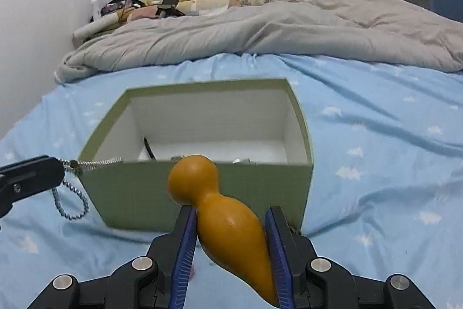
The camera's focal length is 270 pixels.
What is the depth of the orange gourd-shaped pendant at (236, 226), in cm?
11.6
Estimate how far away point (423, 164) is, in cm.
34.1
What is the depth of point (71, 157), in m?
0.434
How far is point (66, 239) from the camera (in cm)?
28.8
